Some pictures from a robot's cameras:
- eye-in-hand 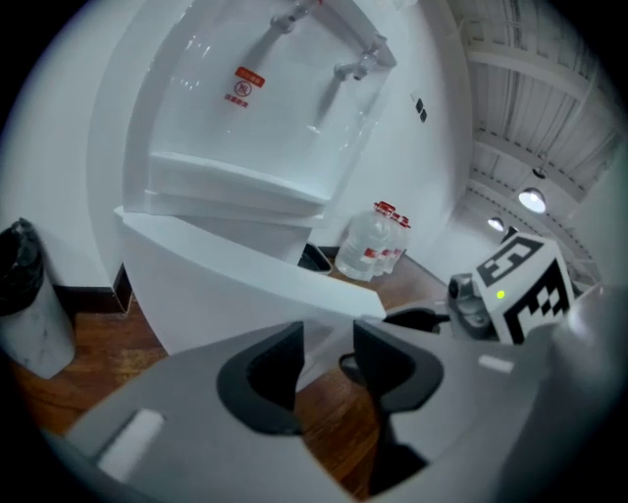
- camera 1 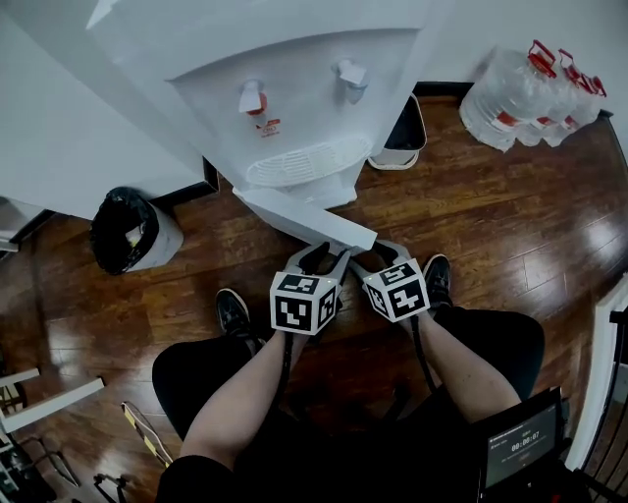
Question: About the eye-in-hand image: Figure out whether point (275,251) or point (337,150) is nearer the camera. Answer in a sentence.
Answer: Point (337,150) is closer to the camera.

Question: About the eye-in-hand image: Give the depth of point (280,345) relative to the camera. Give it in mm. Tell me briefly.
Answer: Approximately 70mm.

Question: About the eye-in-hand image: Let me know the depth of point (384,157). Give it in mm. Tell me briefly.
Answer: Maybe 827mm.

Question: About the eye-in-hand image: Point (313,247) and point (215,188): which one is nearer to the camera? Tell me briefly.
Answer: Point (215,188), I think.

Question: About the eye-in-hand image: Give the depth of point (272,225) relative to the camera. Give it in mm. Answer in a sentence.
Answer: That's 214mm.

